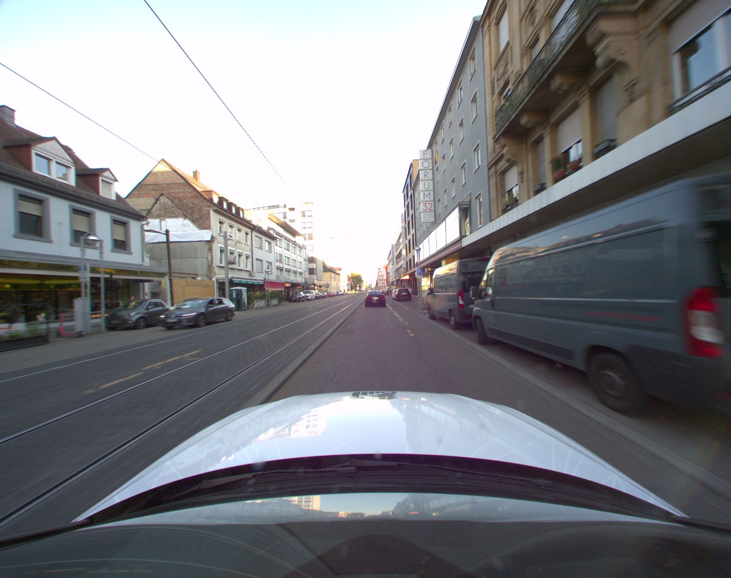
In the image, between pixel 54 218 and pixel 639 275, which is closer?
pixel 639 275

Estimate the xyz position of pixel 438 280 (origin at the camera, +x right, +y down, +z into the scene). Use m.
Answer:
(2.85, -0.30, 11.43)

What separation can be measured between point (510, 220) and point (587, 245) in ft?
21.9

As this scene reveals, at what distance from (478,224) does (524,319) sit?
44.9 feet

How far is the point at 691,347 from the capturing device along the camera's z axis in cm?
241

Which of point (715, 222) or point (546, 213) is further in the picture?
point (546, 213)

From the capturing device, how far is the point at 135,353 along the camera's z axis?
718 centimetres

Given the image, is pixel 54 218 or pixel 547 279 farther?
pixel 54 218

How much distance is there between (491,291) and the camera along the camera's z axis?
6.67 m

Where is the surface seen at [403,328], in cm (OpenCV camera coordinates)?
(128, 154, 1048)

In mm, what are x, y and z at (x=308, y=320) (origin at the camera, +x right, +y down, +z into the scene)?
(-3120, 1638, 13841)

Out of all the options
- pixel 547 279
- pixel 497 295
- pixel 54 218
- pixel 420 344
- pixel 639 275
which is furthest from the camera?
pixel 54 218

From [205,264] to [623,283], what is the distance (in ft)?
103

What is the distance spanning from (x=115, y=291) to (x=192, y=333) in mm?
12099

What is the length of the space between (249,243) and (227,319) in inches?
888

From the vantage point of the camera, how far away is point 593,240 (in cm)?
340

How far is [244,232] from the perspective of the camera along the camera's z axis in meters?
35.2

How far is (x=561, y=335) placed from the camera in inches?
158

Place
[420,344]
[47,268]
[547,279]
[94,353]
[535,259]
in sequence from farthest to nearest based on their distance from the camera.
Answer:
[47,268] > [94,353] > [420,344] > [535,259] > [547,279]

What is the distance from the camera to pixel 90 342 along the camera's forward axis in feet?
34.3

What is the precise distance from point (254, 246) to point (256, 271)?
3.38 m

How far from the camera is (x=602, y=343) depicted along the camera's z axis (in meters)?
3.34

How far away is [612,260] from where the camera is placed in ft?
10.3
